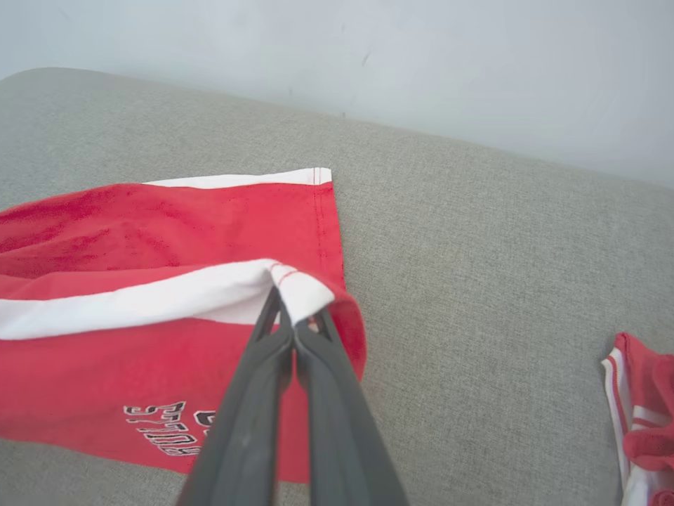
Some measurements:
Depth to the surface at (15,112), please. (Unit: mm)
Answer: Roughly 409 mm.
Determine the distance from the surface at (521,47) to the surface at (163,245). (Unit: mm)
Answer: Roughly 449 mm.
Find how much deeper the surface at (510,314) is than the surface at (126,481) in this image. (Unit: mm)
Answer: Roughly 62 mm.
Give the depth of the surface at (521,47) relative to the camera. (Unit: mm)
Answer: Roughly 429 mm.
Report the depth value at the surface at (163,245). (Unit: mm)
Answer: Roughly 270 mm.
